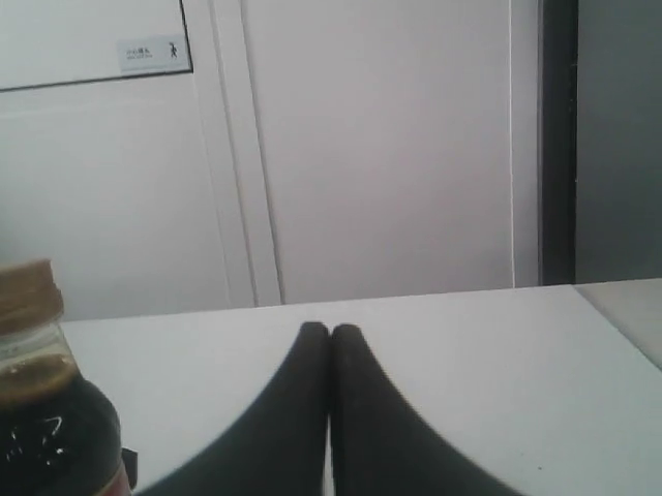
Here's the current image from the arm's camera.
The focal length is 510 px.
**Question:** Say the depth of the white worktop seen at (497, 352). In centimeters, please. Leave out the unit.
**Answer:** 56.8

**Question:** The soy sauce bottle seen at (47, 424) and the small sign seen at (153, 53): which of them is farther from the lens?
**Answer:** small sign

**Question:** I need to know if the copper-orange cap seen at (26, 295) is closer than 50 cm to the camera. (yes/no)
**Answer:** yes

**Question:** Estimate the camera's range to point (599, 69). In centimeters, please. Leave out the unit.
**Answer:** 95.7

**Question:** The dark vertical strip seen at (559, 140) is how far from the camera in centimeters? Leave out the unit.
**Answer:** 100.9

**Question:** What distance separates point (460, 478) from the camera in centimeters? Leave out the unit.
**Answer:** 6.2

